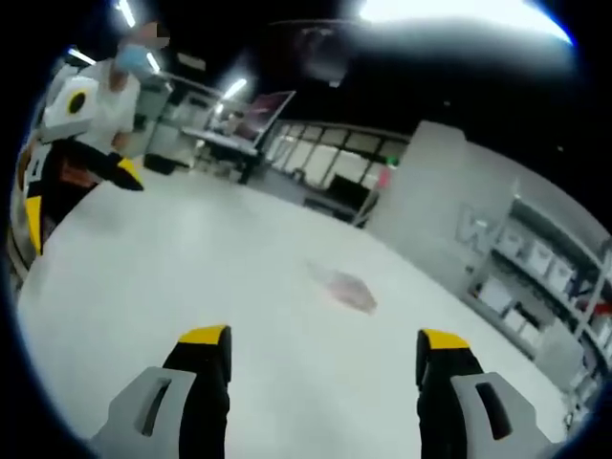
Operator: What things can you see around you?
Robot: I can see a white table with a flat pinkish item on it, another robot arm, a person in a face mask, screens, shelves holding white bins, and ceiling lights.
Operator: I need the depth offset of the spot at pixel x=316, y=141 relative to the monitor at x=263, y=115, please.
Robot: around 3987 millimetres
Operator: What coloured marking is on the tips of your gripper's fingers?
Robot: The black fingers have yellow patches at their tips.
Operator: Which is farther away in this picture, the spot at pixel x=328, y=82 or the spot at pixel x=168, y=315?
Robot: the spot at pixel x=328, y=82
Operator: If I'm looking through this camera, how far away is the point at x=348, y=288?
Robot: around 351 millimetres
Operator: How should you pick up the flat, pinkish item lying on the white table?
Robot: Pinch it gently by an edge.
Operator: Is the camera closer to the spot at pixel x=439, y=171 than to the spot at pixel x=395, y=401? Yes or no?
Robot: no
